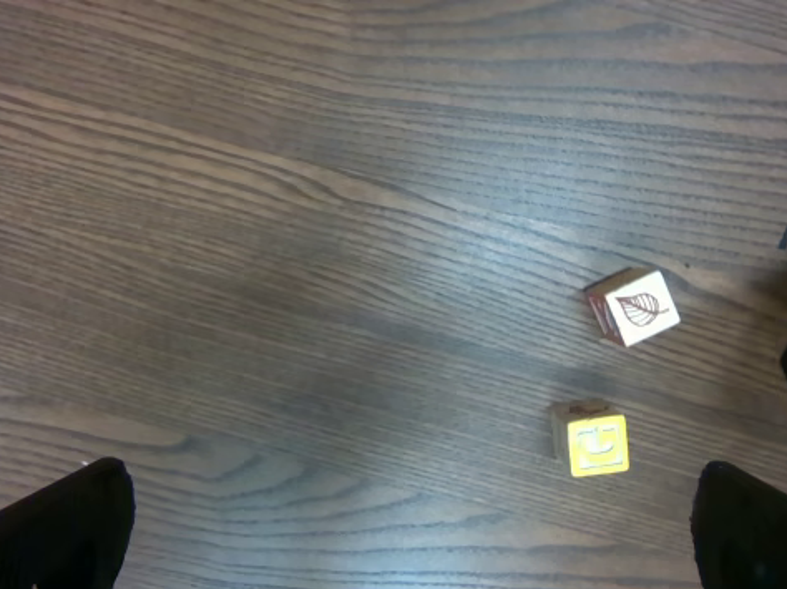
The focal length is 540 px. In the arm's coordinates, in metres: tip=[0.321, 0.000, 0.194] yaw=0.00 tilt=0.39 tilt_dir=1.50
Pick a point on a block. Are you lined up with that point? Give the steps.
Block: pixel (630, 299)
Spot straight below the gripper: (393, 338)
Error right in the picture: about 0.116 m
Error up in the picture: about 0.024 m
Picture right, in the arm's axes = (cos(yaw), sin(yaw)) = (cos(0.00), sin(0.00)) = (1.000, 0.000)
Picture up, in the arm's axes = (-sin(yaw), cos(yaw)) = (0.000, 1.000)
Move = error right * picture right + error up * picture up = 0.116 * (1.000, 0.000) + 0.024 * (0.000, 1.000) = (0.116, 0.024) m
Target = tip + move = (0.321, 0.000) + (0.116, 0.024) = (0.437, 0.024) m
Length of the move = sqrt(0.116^2 + 0.024^2) = 0.118 m
Lined up (within 0.02 m)? 0.118 >= 0.02, so no
